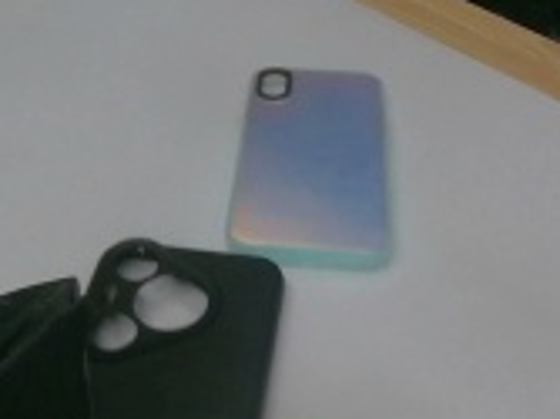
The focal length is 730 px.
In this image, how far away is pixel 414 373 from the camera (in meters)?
0.277

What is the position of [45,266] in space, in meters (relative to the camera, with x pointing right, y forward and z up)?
(-0.100, 0.316, -0.025)

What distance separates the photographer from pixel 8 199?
347 millimetres

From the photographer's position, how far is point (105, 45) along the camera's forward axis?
0.453 meters

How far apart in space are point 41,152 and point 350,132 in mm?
155

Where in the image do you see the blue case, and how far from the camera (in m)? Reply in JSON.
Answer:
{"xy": [310, 179], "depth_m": 0.353}

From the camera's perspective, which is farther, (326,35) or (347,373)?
(326,35)

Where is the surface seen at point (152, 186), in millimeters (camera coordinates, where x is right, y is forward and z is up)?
(-61, 356, 10)

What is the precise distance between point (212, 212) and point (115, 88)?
11.8 centimetres

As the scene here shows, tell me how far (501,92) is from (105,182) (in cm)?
23.2

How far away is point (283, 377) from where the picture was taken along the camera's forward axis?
275mm

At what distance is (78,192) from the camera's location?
0.352 metres

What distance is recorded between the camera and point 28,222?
1.101 ft

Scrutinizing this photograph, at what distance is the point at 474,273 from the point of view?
0.318m

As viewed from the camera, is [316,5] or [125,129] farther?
[316,5]

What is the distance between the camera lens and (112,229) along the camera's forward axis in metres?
0.333

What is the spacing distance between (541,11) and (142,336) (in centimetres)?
165.9

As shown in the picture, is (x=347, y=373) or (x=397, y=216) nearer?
(x=347, y=373)
